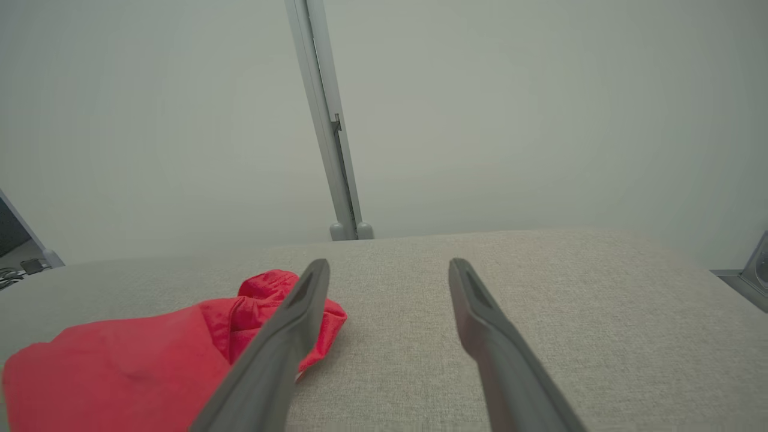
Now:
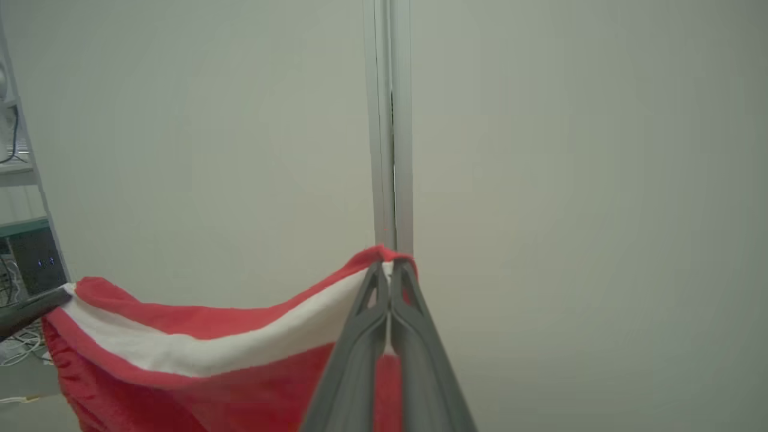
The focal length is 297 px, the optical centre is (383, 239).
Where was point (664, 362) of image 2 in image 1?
[524, 152]
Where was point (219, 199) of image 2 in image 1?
[141, 74]
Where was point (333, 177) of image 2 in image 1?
[250, 31]
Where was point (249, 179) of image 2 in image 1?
[167, 46]
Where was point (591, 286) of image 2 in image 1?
[471, 100]
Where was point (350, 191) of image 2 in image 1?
[269, 43]
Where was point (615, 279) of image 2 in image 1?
[486, 91]
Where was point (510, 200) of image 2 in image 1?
[405, 32]
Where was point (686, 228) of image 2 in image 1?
[530, 39]
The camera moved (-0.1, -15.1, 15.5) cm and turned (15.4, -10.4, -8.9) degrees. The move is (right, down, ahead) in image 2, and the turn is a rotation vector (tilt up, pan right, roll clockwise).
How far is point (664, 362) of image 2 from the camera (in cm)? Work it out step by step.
Match in image 1: (524, 152)
Lens distortion: too large to triangulate
Depth by eye ~ 43.2 cm
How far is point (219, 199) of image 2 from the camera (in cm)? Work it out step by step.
Match in image 1: (141, 74)
Lens distortion: too large to triangulate
Depth by eye ~ 63.4 cm
